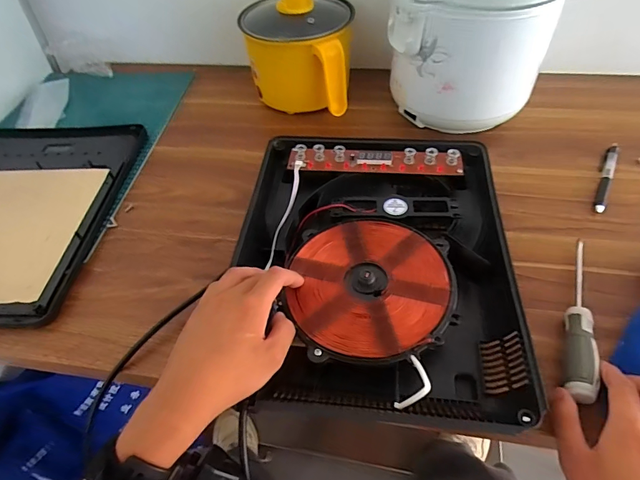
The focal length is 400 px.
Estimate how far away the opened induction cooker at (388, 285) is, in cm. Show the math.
Edges: (232, 265), (512, 265)
Real size parallel to the image plane ~ 29.4 cm
Size in pixels = 512 - 232 = 280 px
Depth = focal length * real size / size in pixels = 400 * 29.4 / 280 = 42.0 cm
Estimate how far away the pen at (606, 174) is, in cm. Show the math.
Edges: (614, 143), (596, 213)
Real size parallel to the image plane ~ 9.2 cm
Size in pixels = sqrt((614 - 596)**2 + (213 - 143)**2) = 72 px
Depth = focal length * real size / size in pixels = 400 * 9.2 / 72 = 51.1 cm
